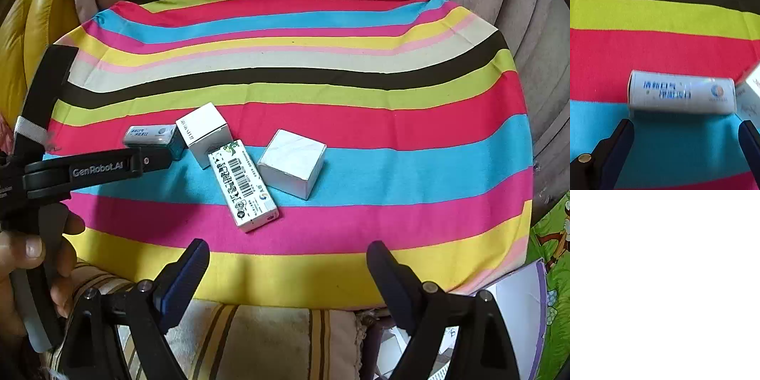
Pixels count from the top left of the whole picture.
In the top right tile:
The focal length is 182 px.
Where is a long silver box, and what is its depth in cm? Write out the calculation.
Position in the image: (681, 95)
Endpoints: (627, 92), (735, 93)
Span in the image = sqrt((735 - 627)^2 + (93 - 92)^2) = 108 px
True span ≈ 7.0 cm
Depth = focal length * true span / span in the image = 182 * 7.0 / 108 = 11.8 cm
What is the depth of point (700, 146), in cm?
13.3
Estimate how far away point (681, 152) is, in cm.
12.8
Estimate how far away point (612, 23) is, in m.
0.16
